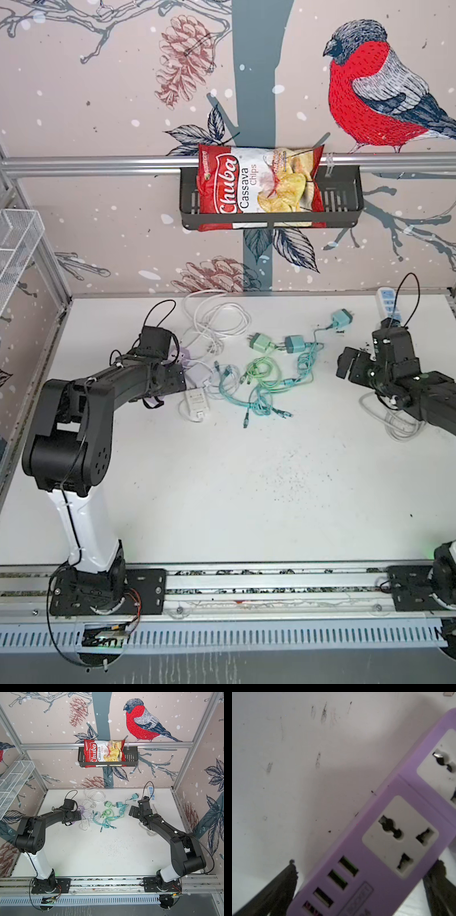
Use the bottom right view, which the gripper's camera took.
[request] What is the full left/right, up/down, forward/back move of the jaws toward the purple power strip @ (406,821)? In inches, please.
[reply] 1.2 in right / 1.5 in up / 0.1 in forward
